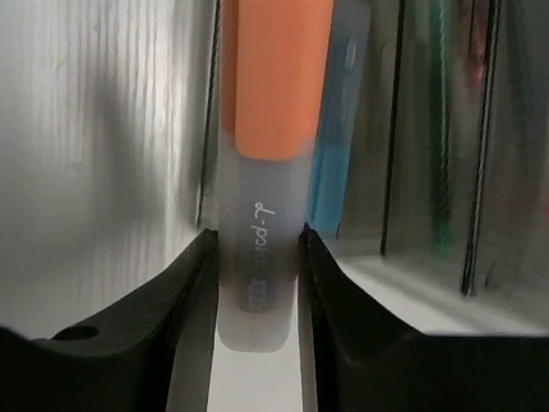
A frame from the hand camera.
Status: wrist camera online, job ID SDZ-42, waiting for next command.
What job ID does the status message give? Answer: The job ID is SDZ-42.
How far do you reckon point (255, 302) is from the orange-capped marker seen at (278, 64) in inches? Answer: about 2.8in
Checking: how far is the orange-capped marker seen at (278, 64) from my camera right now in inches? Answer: about 4.0in
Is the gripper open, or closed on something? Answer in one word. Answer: Closed
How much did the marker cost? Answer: Can't tell from the photo.
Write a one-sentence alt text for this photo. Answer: A black gripper holds a marker with an orange cap and a translucent body, with a blue item behind it.
